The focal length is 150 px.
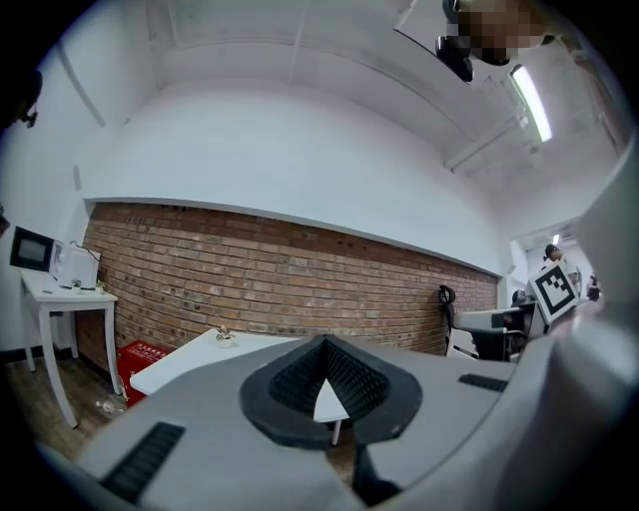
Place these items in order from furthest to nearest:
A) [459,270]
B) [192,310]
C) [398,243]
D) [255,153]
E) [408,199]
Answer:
[459,270]
[408,199]
[398,243]
[255,153]
[192,310]

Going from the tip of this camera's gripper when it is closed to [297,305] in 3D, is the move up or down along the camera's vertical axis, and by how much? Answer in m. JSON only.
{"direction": "down", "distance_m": 0.232}

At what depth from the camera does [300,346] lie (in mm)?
90

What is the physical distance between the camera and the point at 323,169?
3.014 feet

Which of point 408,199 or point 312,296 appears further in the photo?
point 408,199

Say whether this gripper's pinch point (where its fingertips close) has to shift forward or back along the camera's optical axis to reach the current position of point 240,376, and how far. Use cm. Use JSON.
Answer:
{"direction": "back", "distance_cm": 5.8}

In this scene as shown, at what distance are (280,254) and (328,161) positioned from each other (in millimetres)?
721

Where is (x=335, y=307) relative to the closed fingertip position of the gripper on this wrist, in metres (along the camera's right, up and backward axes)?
(0.086, -0.264, -0.793)

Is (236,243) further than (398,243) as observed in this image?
No

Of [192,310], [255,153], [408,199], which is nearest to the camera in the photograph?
[192,310]

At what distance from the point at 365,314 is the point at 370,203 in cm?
75.7

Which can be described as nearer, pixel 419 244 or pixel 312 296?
pixel 312 296

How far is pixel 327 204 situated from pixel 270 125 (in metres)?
0.80

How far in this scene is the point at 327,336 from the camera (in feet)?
0.33

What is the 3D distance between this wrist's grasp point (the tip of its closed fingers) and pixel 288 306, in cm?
78.1

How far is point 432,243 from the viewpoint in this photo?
108.6cm

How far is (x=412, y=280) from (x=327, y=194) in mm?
946

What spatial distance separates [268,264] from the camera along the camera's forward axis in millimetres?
847

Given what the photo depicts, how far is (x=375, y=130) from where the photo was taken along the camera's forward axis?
47.46 inches

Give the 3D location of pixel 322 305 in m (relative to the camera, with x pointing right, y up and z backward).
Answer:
(0.013, -0.297, -0.884)

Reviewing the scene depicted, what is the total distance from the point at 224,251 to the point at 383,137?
5.662 feet

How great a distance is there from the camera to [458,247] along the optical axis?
3.997 ft

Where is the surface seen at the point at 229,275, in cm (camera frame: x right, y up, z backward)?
(-52.0, -10.9, -77.5)

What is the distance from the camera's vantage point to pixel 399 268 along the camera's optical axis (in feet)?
3.60

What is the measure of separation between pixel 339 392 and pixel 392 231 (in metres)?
1.05

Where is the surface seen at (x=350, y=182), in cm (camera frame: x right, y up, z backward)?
(20.5, 51.2, -95.6)

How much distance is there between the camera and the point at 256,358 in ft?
0.23
